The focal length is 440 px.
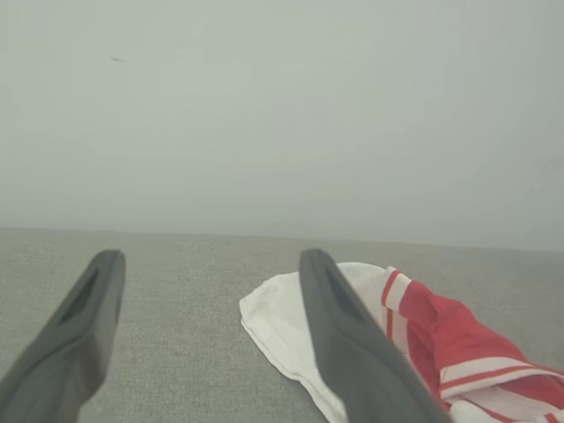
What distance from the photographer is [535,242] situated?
2.489 feet

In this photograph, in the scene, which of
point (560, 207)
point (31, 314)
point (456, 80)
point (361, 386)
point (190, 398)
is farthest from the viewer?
point (560, 207)

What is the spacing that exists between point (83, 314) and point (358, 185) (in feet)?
1.995

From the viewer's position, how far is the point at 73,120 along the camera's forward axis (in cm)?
55.9

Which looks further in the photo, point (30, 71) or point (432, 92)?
point (432, 92)

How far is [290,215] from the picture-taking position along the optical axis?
0.665 m

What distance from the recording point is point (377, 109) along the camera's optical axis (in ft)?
2.049

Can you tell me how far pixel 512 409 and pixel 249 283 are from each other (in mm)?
211

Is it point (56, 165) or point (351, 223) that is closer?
point (56, 165)

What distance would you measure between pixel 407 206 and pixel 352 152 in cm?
12.7

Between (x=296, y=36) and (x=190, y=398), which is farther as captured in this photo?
(x=296, y=36)

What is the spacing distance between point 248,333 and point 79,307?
10.10 inches

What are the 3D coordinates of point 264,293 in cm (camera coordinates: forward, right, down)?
(35.0, -1.5, 6.5)

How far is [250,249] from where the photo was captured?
460 millimetres

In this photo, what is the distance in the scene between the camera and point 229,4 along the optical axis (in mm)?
539

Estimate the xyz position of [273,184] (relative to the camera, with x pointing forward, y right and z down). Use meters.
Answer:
(0.641, -0.015, -0.038)

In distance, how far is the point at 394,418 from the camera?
0.065 metres

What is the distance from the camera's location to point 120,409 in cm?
24.5

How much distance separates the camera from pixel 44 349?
0.224ft

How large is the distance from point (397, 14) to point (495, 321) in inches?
15.46

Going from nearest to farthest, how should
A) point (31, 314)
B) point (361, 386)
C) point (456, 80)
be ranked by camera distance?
point (361, 386) → point (31, 314) → point (456, 80)

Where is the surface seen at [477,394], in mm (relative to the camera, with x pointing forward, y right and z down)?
(273, 117, 110)

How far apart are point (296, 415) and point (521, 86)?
0.579 m
